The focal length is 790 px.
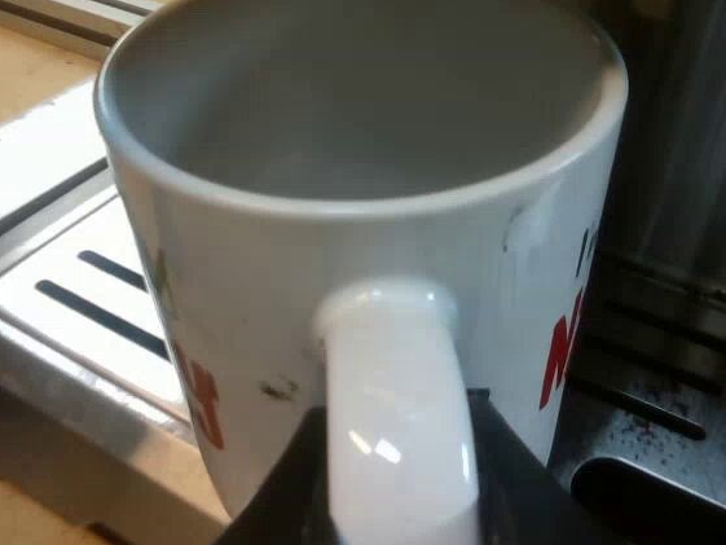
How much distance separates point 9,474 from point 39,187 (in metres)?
0.096

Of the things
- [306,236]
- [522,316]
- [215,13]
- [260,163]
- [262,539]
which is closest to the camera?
[262,539]

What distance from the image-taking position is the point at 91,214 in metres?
0.257

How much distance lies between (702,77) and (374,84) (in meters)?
0.081

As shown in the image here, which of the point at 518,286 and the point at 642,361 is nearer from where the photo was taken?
the point at 518,286

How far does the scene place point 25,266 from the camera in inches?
9.31

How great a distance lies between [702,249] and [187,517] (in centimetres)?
15.3

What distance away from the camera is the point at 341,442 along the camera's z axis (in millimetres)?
88

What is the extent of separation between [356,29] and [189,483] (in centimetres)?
10.8

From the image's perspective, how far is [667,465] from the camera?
0.181 meters

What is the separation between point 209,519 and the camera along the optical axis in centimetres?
18.3

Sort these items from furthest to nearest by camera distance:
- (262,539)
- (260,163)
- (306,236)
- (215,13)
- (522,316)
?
(260,163) → (215,13) → (522,316) → (306,236) → (262,539)

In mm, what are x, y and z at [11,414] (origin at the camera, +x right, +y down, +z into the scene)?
(-92, 37, 211)

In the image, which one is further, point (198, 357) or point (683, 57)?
point (683, 57)

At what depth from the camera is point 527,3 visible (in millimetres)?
149

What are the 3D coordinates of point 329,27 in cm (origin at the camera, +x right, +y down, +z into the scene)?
(-0.7, -5.0, 16.2)

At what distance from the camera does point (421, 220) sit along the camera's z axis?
0.325 feet

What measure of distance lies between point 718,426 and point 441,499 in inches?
5.25

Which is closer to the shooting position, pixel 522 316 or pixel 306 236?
pixel 306 236

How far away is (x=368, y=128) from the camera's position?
0.176 metres

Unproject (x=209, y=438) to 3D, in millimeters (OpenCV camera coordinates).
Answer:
(-29, 32, 152)

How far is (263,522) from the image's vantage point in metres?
0.077

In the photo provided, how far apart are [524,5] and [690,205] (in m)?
0.090
